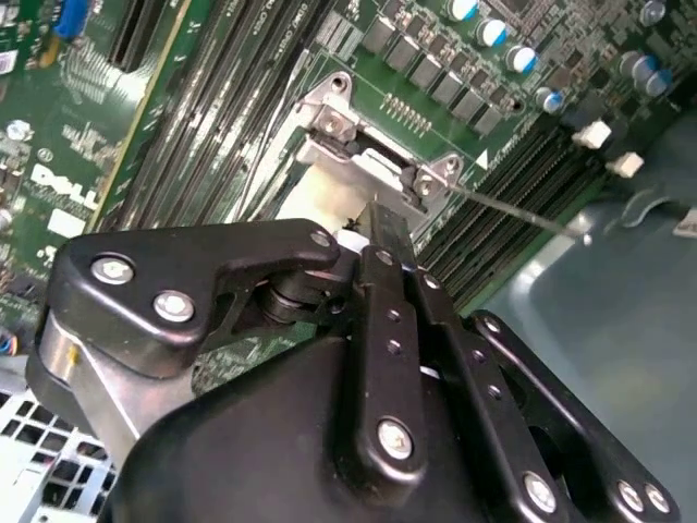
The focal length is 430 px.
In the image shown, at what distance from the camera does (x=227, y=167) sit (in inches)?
6.81

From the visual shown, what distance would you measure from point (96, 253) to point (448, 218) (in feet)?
0.489

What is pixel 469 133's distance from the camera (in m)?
0.171

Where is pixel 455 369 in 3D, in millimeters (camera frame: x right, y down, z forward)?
(22, 23, 89)

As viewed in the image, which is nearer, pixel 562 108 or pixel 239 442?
pixel 239 442

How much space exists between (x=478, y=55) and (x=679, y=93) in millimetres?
82

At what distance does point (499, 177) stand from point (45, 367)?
165 millimetres

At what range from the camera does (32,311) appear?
21.2 centimetres

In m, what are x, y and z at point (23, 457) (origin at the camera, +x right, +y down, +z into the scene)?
(-0.178, 0.109, 0.235)

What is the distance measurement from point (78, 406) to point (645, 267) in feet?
0.588

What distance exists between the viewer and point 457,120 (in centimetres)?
16.8

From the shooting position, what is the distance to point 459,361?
9.0cm

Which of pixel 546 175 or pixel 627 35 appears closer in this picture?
pixel 627 35

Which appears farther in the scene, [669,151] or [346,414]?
[669,151]

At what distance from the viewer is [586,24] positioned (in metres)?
0.151

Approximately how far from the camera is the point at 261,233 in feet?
0.337

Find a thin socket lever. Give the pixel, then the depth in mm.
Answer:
(512,208), 186 mm

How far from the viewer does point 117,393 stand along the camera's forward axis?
65 mm
